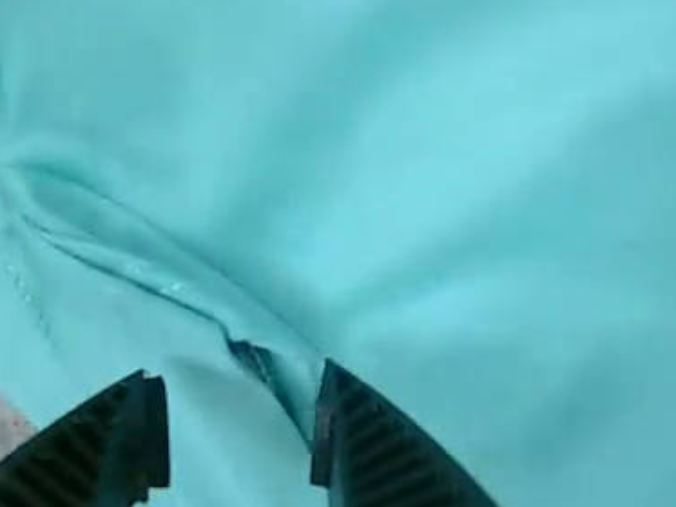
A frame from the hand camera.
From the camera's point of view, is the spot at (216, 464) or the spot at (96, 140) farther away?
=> The spot at (216, 464).
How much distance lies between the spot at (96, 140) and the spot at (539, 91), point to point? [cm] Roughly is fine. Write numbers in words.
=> Seven centimetres.
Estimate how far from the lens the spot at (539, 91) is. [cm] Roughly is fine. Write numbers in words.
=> Fourteen centimetres.
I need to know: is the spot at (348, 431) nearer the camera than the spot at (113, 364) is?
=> Yep.
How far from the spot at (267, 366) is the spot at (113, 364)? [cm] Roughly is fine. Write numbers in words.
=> Three centimetres.
